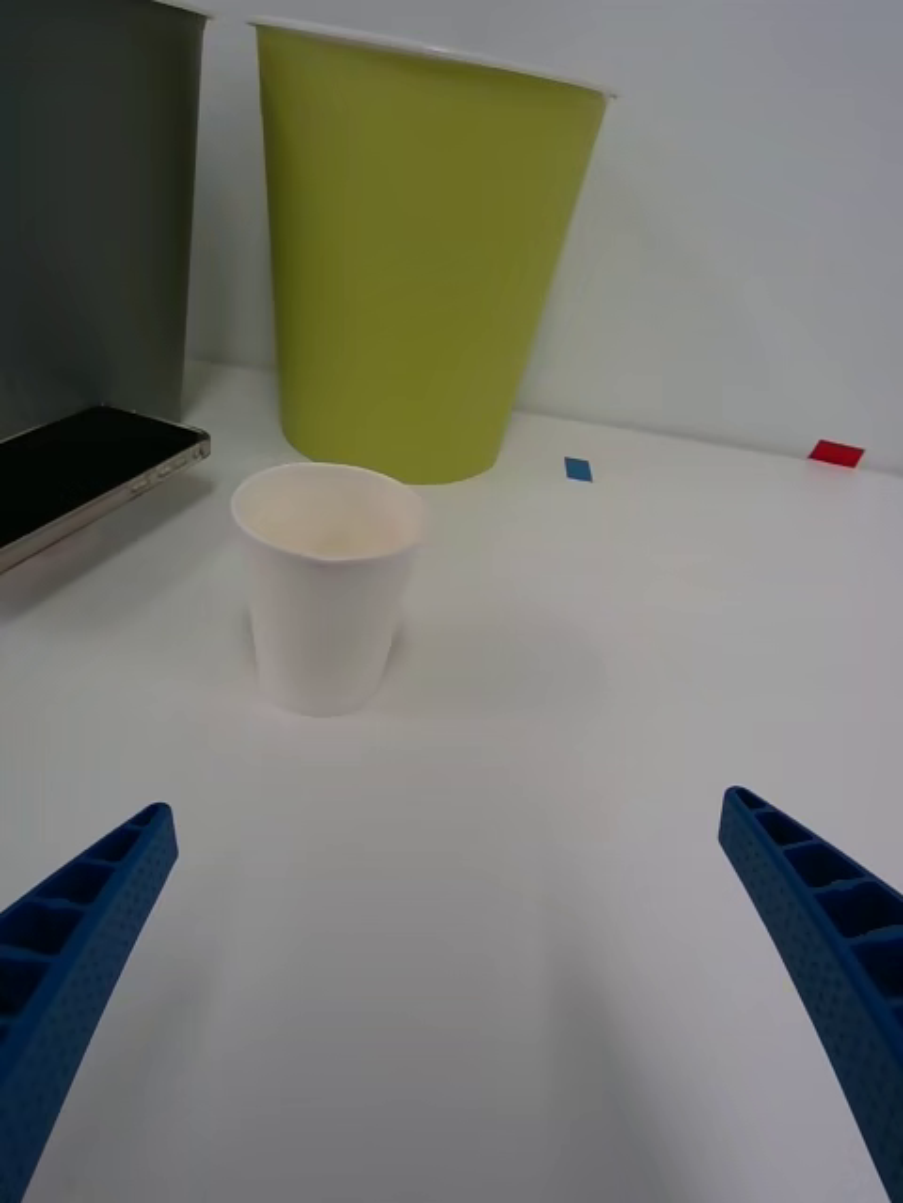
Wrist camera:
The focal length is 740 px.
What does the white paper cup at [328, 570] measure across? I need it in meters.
Something like 0.056 m.
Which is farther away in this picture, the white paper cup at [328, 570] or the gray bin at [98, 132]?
It's the gray bin.
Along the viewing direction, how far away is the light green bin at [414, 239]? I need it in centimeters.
It's about 38.4 cm away.
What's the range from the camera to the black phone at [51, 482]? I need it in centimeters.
Maybe 34.1 cm.
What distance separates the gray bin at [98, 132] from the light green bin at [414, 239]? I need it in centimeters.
Straight line: 15.7 cm.
